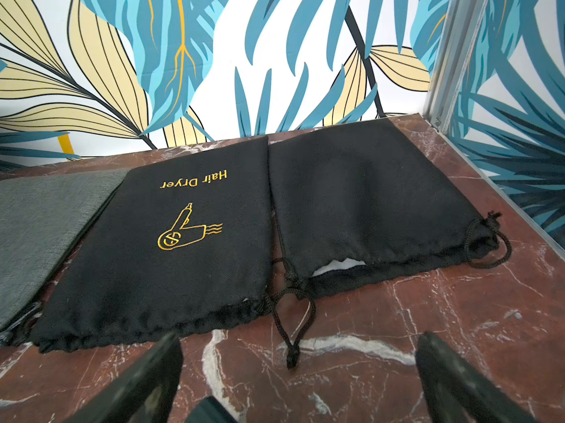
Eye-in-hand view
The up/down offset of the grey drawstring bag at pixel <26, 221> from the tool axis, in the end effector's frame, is 2.6 inches down.
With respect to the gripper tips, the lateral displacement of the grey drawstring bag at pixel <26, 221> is 14.2 inches to the left.
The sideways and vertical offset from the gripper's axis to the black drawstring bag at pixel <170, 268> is 4.9 inches to the left and 2.5 inches down.
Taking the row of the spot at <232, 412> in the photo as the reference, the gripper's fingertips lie above it.
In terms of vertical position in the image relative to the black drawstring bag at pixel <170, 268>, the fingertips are further down.
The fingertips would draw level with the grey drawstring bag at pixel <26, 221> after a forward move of 8.2 inches.
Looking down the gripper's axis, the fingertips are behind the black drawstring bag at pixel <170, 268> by 4.7 inches.
